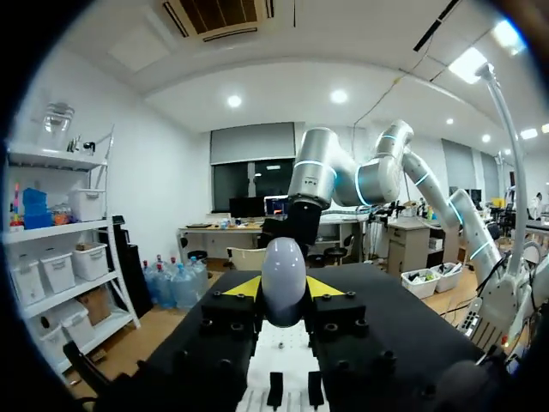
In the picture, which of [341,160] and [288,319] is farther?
[341,160]

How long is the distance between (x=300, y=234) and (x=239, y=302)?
0.892 ft

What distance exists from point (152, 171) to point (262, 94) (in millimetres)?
1780

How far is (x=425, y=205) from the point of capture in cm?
205.7

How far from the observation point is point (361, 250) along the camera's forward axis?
246.0 cm

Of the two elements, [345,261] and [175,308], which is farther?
[345,261]

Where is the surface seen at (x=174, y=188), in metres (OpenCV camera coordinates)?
(-1.679, -0.329, 2.431)

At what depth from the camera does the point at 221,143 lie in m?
3.058

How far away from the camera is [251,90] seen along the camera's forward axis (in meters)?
1.886

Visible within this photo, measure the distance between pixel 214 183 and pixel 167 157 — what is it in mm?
1086

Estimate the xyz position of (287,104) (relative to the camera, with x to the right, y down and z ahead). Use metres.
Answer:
(0.070, -1.515, 2.287)

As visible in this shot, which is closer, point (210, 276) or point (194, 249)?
point (210, 276)

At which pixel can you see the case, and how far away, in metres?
(285, 281), 0.090 metres

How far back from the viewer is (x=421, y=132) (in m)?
2.605

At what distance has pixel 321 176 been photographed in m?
0.357

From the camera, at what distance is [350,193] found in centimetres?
40.2

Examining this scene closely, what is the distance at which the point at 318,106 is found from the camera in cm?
233.3

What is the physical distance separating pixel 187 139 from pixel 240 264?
8.000 ft
